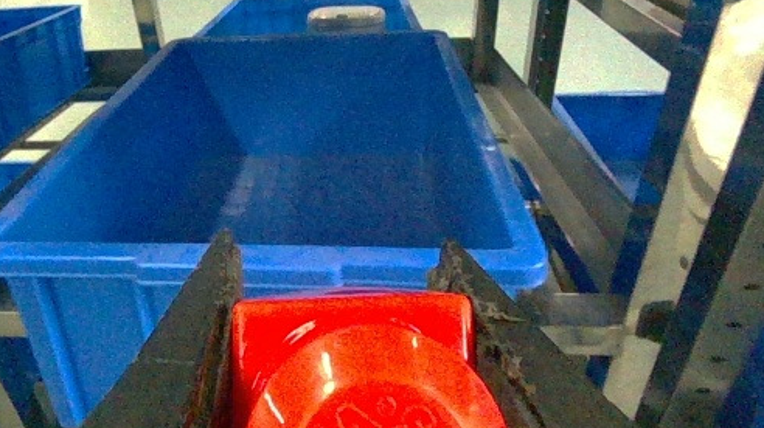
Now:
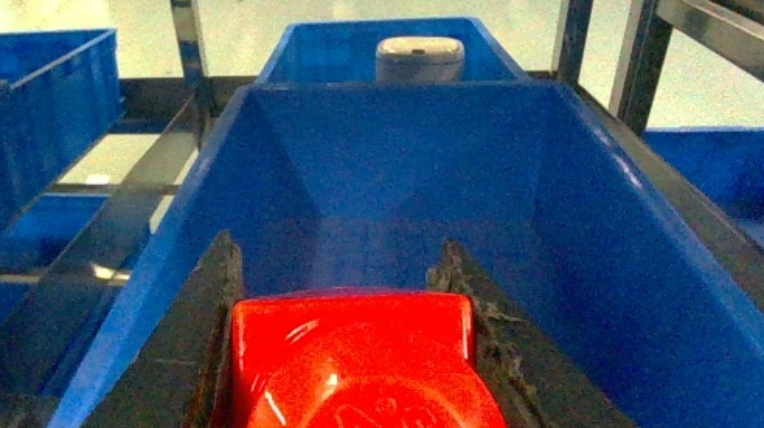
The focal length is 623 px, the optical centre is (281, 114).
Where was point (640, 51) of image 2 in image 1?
[542, 16]
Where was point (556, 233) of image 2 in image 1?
[431, 155]
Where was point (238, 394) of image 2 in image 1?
on the gripper
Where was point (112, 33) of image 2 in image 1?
[76, 8]
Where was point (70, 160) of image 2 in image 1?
[37, 119]
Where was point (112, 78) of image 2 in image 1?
[77, 49]
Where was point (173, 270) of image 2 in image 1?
[89, 159]
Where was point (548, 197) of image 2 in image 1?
[429, 127]
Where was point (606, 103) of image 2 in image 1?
[519, 68]
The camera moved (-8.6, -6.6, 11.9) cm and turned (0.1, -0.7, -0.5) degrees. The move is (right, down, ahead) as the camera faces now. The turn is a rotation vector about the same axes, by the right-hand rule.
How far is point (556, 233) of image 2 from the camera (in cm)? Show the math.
Same point in image 1: (431, 155)
Lens distortion: small
Corrected for the turn = (431, 155) rotated by (-0.1, 0.7, 0.5) degrees = (439, 158)
Disparity in x = 439 - 556 = -117 px
Pixels from centre = 439 - 281 = 158 px
Depth = (focal length × move right - pixels from centre × move ahead) / disparity = (623 × (-8.6) - 158 × 11.9) / (-117) = (-5357.8 - 1880.2) / (-117) = -7238 / (-117) = 61.9 cm
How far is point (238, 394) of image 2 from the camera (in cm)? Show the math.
Same point in image 1: it moves with the camera, so can't triangulate
Depth ≈ 7.7 cm
